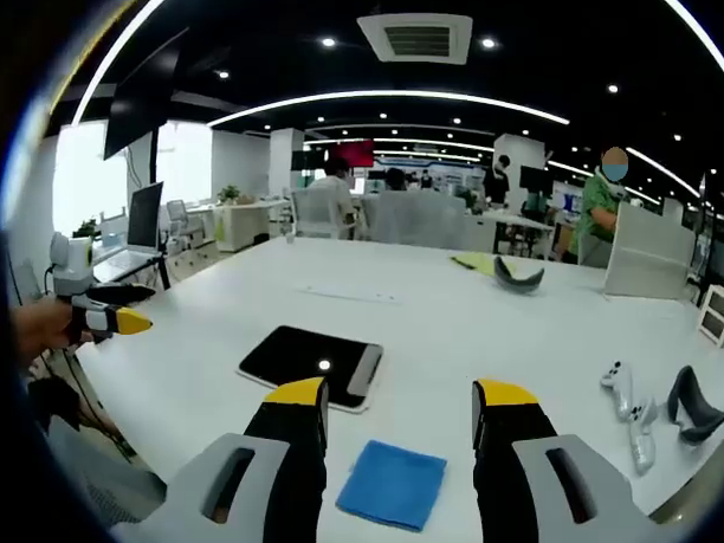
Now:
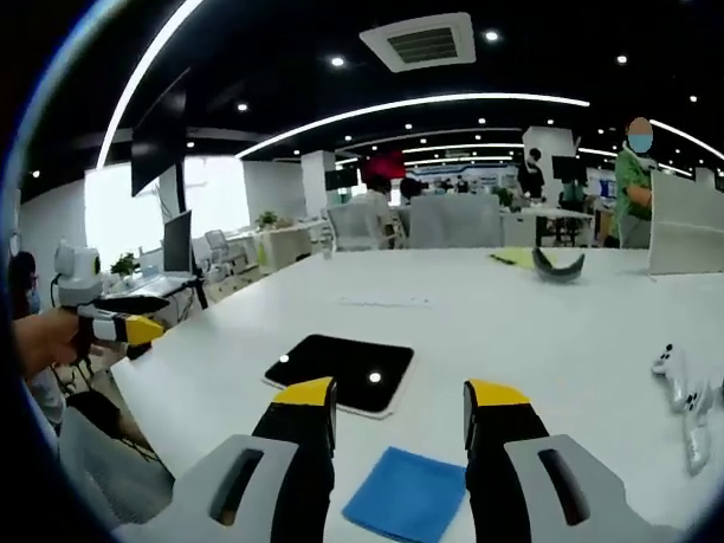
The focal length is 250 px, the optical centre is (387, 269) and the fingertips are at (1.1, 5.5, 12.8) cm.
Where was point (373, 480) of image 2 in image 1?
[359, 472]
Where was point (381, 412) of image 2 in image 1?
[358, 407]
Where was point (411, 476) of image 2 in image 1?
[394, 468]
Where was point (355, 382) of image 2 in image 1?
[330, 377]
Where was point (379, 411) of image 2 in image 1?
[356, 405]
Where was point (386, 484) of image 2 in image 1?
[373, 476]
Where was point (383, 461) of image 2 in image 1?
[366, 454]
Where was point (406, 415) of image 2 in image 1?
[380, 410]
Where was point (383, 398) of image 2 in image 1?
[359, 393]
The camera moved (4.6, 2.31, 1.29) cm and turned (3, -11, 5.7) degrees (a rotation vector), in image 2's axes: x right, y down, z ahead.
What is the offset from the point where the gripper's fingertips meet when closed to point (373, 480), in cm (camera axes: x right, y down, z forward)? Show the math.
Match in image 1: (359, 472)
Lens distortion: noticeable, but triangulation still works here
With the camera's turn undone = (359, 472) rotated by (-3, 11, -5.7) degrees = (429, 495)
Parallax in x = 429 - 373 = 56 px
Pixels from centre = 429 - 387 = 42 px
Depth = (focal length · move right - pixels from centre · move ahead) / parallax = (250 · 4.6 - 42 · 1.29) / 56 = (1150 - 54.18) / 56 = 1095.82 / 56 = 19.6 cm
Right of the camera ≈ -1.6 cm
Down from the camera ≈ 22.6 cm
From the fingertips = (right, down, depth) - fingertips = (-1.6, 22.6, 19.6) - (1.1, 5.5, 12.8) = (-2.7, 17.1, 6.8) cm
Would the fingertips close on that exact spot? no
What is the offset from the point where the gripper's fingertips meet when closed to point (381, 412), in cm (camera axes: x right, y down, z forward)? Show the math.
Match in image 1: (358, 407)
Lens distortion: noticeable, but triangulation still works here
With the camera's turn undone = (358, 407) rotated by (-3, 11, -5.7) degrees = (421, 425)
Parallax in x = 421 - 381 = 40 px
Pixels from centre = 421 - 387 = 34 px
Depth = (focal length · move right - pixels from centre · move ahead) / parallax = (250 · 4.6 - 34 · 1.29) / 40 = (1150 - 43.86) / 40 = 1106.14 / 40 = 27.7 cm
Right of the camera ≈ -0.8 cm
Down from the camera ≈ 17.8 cm
From the fingertips = (right, down, depth) - fingertips = (-0.8, 17.8, 27.7) - (1.1, 5.5, 12.8) = (-1.9, 12.3, 14.9) cm
Would the fingertips close on that exact spot? no
